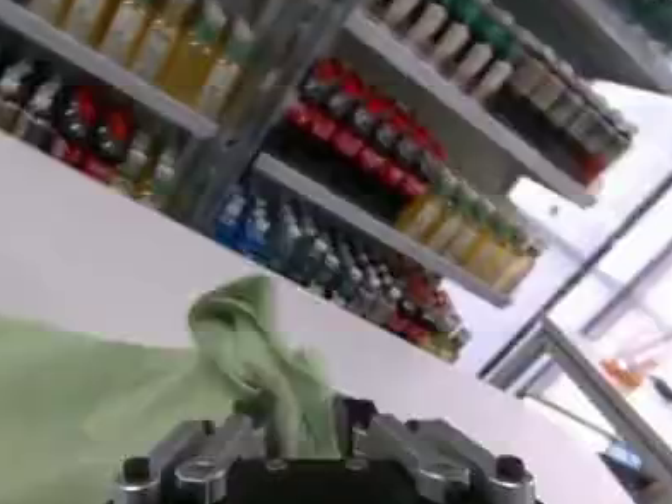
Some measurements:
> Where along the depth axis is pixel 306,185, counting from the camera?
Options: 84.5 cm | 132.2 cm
132.2 cm
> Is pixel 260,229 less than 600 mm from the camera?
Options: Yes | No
No
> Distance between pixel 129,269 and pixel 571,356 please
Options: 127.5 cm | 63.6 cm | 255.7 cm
127.5 cm
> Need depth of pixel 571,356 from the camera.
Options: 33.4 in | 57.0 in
57.0 in
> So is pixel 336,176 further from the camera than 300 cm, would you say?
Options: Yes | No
No
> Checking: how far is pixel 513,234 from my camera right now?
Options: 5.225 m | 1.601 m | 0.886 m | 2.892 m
1.601 m
